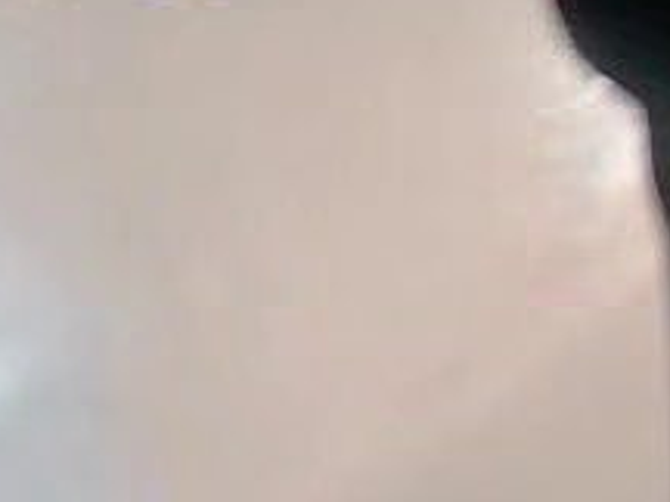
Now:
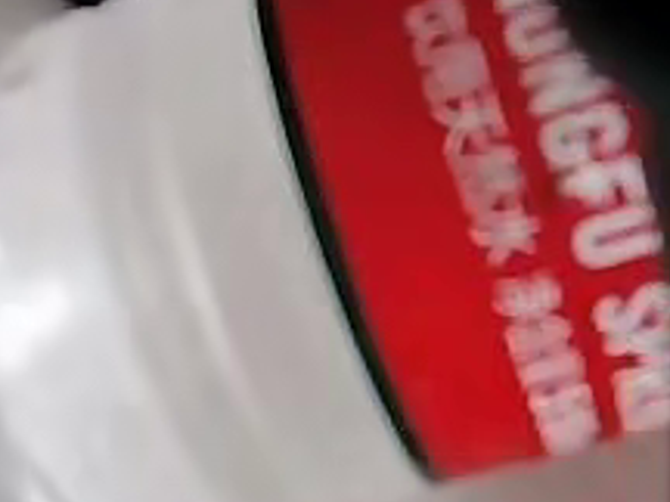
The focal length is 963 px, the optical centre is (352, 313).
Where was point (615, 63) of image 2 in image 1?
on the gripper
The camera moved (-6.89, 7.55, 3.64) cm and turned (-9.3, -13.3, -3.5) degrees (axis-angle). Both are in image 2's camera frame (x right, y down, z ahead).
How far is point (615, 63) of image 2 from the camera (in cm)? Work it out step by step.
Same point in image 1: it moves with the camera, so can't triangulate
Depth by eye ≈ 6.1 cm
